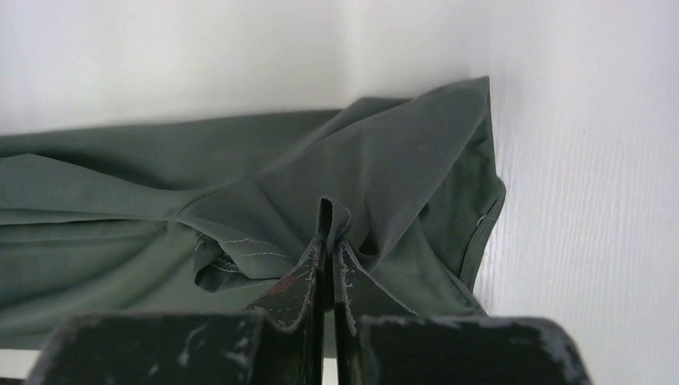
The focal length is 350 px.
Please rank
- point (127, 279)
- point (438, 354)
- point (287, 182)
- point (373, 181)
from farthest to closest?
point (127, 279) → point (287, 182) → point (373, 181) → point (438, 354)

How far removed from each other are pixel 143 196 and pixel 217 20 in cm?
14.1

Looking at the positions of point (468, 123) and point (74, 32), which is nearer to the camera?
point (468, 123)

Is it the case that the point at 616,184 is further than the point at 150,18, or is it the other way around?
the point at 150,18

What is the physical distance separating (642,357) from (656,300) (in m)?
0.043

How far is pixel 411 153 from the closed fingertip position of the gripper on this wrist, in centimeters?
9.3

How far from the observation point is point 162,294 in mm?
285

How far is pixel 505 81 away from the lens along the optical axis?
226mm

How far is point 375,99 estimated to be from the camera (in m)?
0.236

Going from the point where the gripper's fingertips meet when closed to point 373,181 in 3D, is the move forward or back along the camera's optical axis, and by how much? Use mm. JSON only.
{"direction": "forward", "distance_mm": 64}

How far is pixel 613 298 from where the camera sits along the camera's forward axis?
0.239 meters

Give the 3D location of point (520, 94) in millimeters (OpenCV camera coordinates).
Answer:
(119, -66, 226)

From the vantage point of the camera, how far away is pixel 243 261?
0.764ft

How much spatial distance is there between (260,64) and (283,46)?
2.1cm

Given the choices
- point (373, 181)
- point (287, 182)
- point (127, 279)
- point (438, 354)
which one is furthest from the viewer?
point (127, 279)

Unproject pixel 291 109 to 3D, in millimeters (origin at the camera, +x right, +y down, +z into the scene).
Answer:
(-34, -61, 247)

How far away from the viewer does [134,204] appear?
0.262 metres

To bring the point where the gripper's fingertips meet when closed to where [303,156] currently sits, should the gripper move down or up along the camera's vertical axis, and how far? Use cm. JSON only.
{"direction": "up", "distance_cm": 4.7}

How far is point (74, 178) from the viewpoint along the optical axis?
0.266 meters

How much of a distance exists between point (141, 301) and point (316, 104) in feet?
0.719

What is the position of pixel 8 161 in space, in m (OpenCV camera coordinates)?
(-0.264, -0.026, 0.272)

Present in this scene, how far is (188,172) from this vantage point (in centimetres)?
26.2

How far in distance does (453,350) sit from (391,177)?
0.601 feet

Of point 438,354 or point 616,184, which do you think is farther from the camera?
point 616,184

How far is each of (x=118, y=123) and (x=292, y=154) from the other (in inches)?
5.64

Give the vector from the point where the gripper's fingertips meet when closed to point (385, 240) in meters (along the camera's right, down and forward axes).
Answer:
(0.031, 0.006, 0.056)

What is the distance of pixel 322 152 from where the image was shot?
0.766ft
